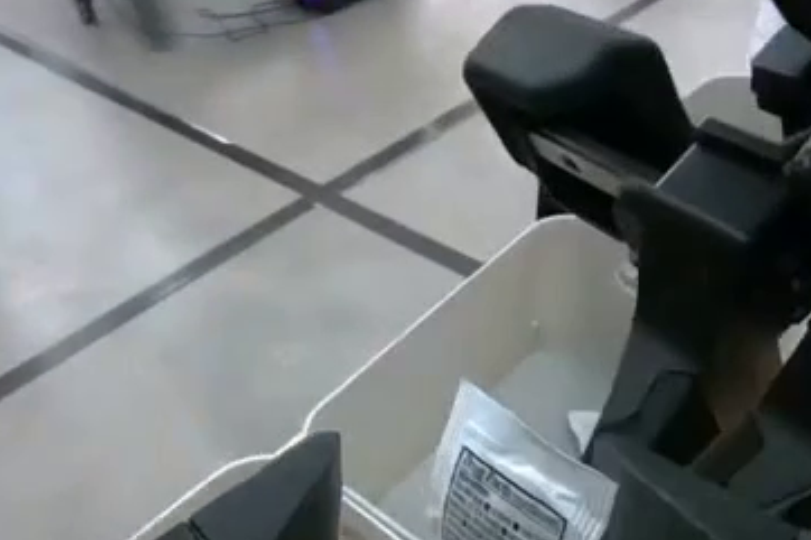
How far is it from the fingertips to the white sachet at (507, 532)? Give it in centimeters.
1 centimeter, roughly.
